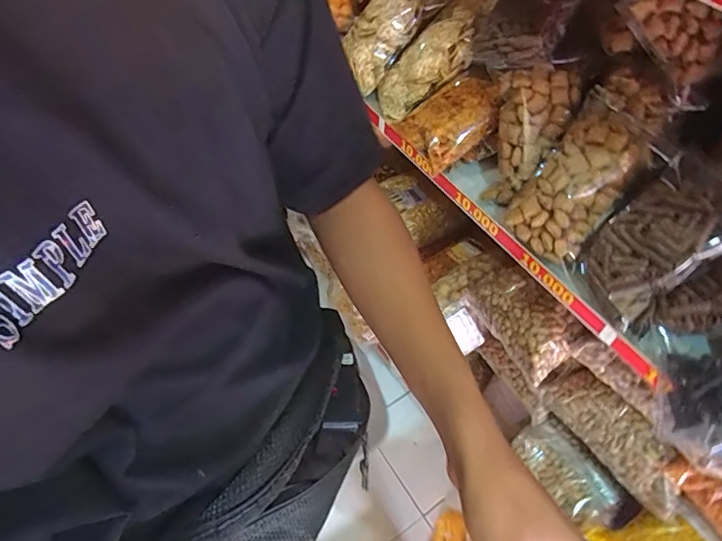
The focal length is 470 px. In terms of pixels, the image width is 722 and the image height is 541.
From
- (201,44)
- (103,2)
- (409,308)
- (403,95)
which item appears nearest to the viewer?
(103,2)

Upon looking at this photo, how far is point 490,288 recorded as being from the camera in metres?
0.797

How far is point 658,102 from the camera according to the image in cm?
54.4

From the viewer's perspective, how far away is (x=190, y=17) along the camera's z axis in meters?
0.233

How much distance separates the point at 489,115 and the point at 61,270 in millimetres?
594

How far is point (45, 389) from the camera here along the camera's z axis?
0.222 metres

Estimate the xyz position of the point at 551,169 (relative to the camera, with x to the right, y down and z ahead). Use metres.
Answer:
(0.248, -0.131, 0.588)

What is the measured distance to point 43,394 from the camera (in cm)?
22.2

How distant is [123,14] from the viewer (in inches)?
8.22

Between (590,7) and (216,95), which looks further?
(590,7)

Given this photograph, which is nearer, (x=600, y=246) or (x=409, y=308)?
(x=409, y=308)

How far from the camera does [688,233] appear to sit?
0.483 m

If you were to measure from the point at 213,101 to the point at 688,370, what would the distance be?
1.709 feet

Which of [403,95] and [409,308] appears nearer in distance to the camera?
[409,308]

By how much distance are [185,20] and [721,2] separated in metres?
0.357

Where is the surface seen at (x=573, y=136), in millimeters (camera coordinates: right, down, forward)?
(274, -172, 580)

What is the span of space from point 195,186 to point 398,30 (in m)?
0.627

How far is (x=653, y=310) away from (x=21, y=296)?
0.570m

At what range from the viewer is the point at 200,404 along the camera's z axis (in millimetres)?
318

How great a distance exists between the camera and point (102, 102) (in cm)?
20.7

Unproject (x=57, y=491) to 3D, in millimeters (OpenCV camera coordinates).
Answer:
(-164, 121, 273)

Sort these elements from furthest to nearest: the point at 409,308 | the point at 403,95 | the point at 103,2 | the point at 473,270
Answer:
the point at 473,270 > the point at 403,95 > the point at 409,308 > the point at 103,2

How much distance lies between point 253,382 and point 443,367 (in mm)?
136
